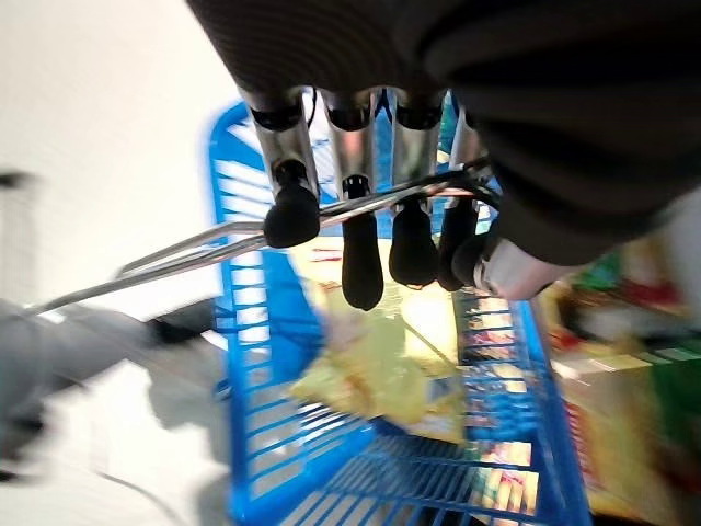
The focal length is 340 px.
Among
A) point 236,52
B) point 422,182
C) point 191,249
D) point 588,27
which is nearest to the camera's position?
point 588,27

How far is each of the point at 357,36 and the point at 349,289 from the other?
0.088 meters

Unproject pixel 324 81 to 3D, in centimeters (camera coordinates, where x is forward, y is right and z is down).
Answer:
(7.5, -0.7, -4.4)

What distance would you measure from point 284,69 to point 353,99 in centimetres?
3.5

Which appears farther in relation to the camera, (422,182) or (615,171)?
(422,182)

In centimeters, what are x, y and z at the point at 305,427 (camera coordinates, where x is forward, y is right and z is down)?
(35.8, -5.5, 15.2)

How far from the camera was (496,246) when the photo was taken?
9.0 centimetres

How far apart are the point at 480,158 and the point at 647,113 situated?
79mm

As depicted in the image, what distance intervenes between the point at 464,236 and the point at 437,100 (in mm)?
53

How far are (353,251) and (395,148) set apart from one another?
0.041 meters

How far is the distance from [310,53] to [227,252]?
4.04 inches

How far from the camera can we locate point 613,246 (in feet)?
0.234

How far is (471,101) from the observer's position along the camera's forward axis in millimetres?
58

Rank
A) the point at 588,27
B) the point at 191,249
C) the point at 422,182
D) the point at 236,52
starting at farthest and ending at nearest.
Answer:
the point at 191,249, the point at 422,182, the point at 236,52, the point at 588,27

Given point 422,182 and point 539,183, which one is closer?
point 539,183

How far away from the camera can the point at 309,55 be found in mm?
68

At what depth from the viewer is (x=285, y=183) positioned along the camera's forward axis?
0.118 m

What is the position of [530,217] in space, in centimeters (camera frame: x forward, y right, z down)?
(7.0, 3.5, -1.3)

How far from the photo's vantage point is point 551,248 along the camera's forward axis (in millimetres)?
75

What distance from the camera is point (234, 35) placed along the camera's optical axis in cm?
6.7

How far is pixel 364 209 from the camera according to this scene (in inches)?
5.13

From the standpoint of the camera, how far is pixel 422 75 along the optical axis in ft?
0.235

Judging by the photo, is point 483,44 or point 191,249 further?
point 191,249
